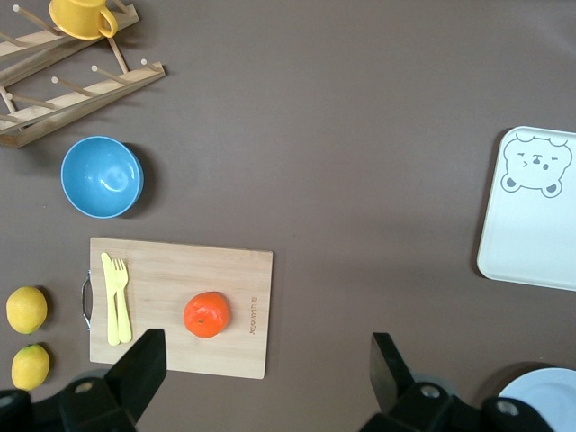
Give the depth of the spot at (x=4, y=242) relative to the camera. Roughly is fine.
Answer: 64 centimetres
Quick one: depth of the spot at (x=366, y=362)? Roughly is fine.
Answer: 64 centimetres
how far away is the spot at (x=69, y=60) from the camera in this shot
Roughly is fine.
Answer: 61 centimetres
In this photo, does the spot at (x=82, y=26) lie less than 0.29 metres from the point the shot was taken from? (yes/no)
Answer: No
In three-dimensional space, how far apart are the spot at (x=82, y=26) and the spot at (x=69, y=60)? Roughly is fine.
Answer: 11 centimetres
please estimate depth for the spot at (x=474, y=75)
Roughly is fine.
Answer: 58 centimetres
